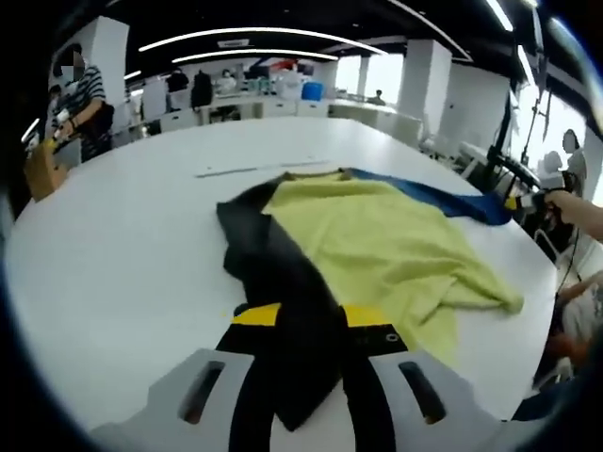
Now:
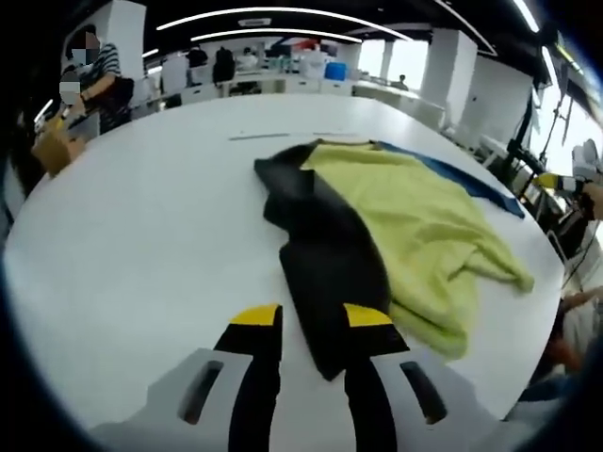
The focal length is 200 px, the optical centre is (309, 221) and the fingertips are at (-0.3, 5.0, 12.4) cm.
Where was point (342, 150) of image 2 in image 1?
[308, 184]
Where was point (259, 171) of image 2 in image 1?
[220, 216]
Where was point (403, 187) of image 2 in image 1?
[372, 220]
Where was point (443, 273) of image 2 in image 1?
[414, 318]
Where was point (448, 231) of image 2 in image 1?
[422, 266]
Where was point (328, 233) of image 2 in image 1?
[280, 290]
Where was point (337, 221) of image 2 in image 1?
[291, 275]
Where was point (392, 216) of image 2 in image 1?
[358, 258]
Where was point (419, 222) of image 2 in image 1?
[389, 263]
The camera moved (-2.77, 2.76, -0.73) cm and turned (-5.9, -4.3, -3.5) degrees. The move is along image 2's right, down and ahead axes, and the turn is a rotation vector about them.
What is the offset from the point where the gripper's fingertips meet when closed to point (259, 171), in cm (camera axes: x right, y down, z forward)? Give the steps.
In image 1: (220, 216)
Lens distortion: too large to triangulate
Estimated depth ≈ 24.4 cm
Right of the camera ≈ -6.4 cm
Down from the camera ≈ -6.3 cm
Offset = (right, down, depth) − fingertips = (-6.4, -6.3, 24.4) − (-0.3, 5.0, 12.4) = (-6.1, -11.3, 12.0) cm
Between the fingers? no
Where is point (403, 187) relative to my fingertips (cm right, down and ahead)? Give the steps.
In image 1: (372, 220)
Lens distortion: too large to triangulate
Estimated depth ≈ 26.8 cm
Right of the camera ≈ 13.7 cm
Down from the camera ≈ -4.9 cm
Offset = (right, down, depth) − fingertips = (13.7, -4.9, 26.8) − (-0.3, 5.0, 12.4) = (14.0, -9.9, 14.4) cm
Between the fingers? no
